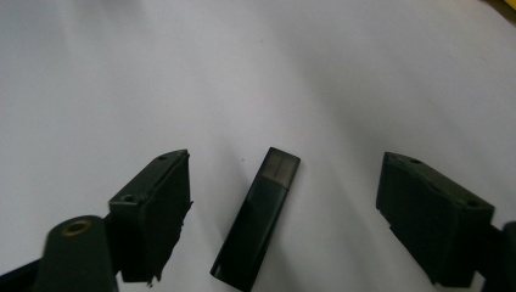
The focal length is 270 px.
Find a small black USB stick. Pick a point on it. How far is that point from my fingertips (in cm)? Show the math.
Where the fingertips would meet: at (278, 166), depth ≈ 11.2 cm
Small black USB stick: at (256, 219), depth ≈ 11.2 cm
Forward = object depth − fingertip depth = 11.2 − 11.2 = 0.0 cm
Right of the fingertips ≈ -0.9 cm
Down from the fingertips ≈ 2.3 cm
Distance = √(forward² + right² + down²) = √(0.0² + (-0.9)² + 2.3²) = 2.5 cm
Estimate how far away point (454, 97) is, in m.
0.13
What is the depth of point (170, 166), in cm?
8.2
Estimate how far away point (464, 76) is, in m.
0.14
